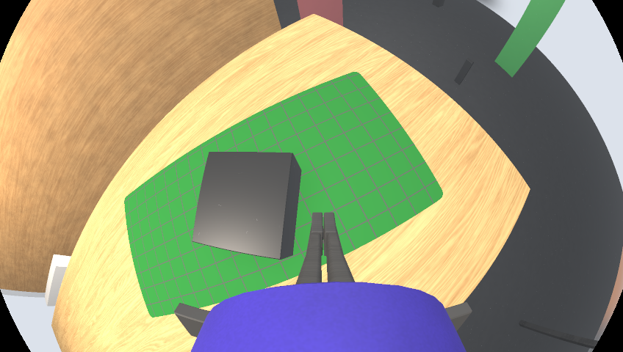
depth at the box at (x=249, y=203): 20.6 cm.
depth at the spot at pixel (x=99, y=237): 28.9 cm.
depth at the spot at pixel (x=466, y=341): 74.9 cm.
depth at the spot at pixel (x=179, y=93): 52.0 cm.
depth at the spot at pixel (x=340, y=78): 31.3 cm.
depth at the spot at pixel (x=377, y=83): 30.6 cm.
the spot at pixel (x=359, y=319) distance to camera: 2.9 cm.
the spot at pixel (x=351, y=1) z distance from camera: 180.1 cm.
